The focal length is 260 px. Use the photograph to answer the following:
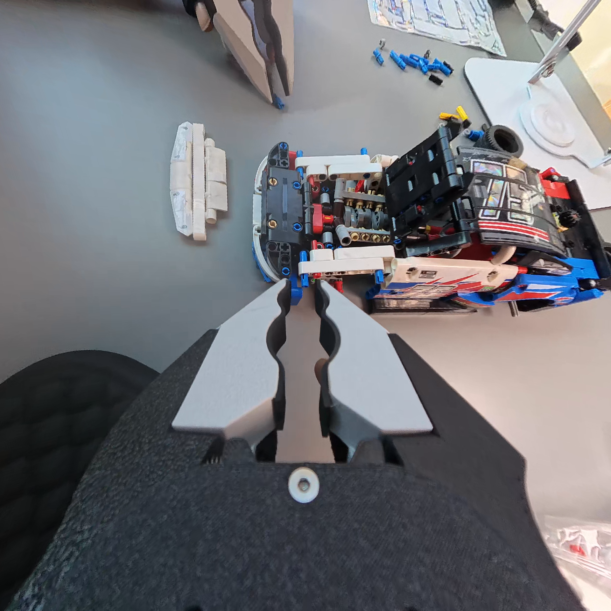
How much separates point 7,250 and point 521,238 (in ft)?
1.044

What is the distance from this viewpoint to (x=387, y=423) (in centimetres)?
6.4

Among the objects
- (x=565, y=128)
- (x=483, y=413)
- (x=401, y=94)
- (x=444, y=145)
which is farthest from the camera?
(x=565, y=128)

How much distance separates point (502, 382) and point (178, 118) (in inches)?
13.55

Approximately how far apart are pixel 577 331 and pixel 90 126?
45.1cm

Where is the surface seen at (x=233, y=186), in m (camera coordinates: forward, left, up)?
(0.206, 0.058, 0.096)

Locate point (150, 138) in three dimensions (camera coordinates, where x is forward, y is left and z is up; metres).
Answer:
(0.201, 0.122, 0.131)

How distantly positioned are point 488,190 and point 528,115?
0.254 meters

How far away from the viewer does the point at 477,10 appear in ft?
1.190

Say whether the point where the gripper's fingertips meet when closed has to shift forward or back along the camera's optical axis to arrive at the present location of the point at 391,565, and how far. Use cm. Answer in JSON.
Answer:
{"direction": "back", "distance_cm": 11.2}

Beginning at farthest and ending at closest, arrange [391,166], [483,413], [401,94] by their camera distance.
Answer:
1. [401,94]
2. [483,413]
3. [391,166]

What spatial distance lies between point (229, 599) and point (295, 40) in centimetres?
39.3

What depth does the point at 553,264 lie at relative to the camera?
17.7cm

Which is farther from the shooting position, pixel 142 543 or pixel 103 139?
pixel 103 139

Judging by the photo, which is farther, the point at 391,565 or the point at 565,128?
the point at 565,128

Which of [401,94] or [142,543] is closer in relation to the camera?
[142,543]

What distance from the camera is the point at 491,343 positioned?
0.717 feet

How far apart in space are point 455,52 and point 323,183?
1.059 ft

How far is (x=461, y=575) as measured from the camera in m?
0.039

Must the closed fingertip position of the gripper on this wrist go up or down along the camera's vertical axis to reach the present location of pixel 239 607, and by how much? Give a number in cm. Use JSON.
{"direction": "down", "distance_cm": 5.8}

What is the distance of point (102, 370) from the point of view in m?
0.139

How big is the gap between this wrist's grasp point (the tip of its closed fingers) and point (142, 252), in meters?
0.117

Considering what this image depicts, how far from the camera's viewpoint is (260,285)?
7.43 inches

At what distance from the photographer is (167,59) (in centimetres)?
22.5

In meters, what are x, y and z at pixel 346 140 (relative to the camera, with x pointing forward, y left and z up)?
(0.245, -0.039, 0.158)

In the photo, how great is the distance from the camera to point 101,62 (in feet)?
0.688

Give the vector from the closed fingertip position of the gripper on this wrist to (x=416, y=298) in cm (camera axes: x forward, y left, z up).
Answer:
(5.0, -8.8, -0.9)
